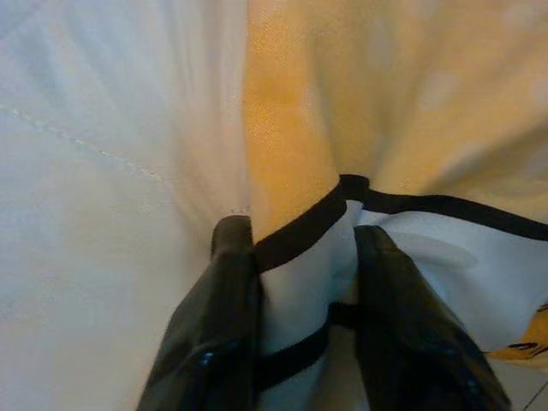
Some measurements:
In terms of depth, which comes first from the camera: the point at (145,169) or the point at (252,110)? The point at (252,110).
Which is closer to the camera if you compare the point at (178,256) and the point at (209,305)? The point at (209,305).
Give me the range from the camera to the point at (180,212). Approx. 9.8 cm.
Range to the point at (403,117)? Approx. 9.2 cm.
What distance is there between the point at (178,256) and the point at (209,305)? Approx. 3.9 cm.
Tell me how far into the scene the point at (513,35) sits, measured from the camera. Approx. 8.6 cm.
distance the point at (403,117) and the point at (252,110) Approx. 4.3 cm.
